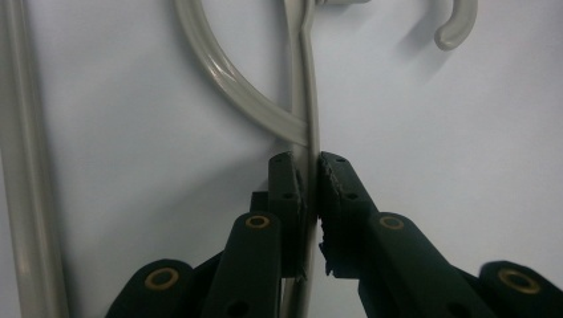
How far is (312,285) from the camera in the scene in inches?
4.15

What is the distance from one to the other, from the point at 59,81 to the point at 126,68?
0.02m

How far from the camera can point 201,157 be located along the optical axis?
11.1 centimetres

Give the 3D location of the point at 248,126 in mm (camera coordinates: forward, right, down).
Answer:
(101, -11, -12)

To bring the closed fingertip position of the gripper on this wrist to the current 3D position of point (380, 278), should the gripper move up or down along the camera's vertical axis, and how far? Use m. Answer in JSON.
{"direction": "down", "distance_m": 0.018}

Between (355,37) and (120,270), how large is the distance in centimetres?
13.7

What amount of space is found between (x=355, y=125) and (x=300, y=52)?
43 mm

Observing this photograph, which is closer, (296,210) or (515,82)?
(296,210)

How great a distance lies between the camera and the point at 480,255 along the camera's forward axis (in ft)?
0.48

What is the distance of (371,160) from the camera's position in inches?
5.23

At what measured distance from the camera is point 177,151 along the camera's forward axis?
109mm

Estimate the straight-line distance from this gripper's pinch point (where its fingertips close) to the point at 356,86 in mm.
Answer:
52

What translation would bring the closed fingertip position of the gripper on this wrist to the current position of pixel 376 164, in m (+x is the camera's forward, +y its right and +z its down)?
(0.020, 0.034, -0.005)

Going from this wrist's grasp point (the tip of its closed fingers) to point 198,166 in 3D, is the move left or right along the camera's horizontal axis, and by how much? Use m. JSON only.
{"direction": "left", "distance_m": 0.041}

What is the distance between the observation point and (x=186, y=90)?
0.10m

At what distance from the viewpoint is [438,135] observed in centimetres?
14.5

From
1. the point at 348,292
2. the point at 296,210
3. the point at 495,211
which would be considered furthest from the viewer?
the point at 495,211

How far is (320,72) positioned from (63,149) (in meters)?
0.10

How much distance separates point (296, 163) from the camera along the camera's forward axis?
98 mm

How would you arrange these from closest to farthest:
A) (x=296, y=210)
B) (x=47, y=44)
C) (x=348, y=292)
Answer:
(x=296, y=210) < (x=47, y=44) < (x=348, y=292)

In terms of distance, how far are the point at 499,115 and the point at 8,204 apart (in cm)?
21.4

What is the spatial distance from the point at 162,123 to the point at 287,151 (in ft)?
0.16

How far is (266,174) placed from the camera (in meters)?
0.10

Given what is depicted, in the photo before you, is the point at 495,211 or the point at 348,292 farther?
the point at 495,211

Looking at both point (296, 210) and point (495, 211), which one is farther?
point (495, 211)

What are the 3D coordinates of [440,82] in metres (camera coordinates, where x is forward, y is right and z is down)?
(0.149, 0.082, -0.040)

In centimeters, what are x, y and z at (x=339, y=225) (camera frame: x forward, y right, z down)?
(7.4, 1.5, 1.7)
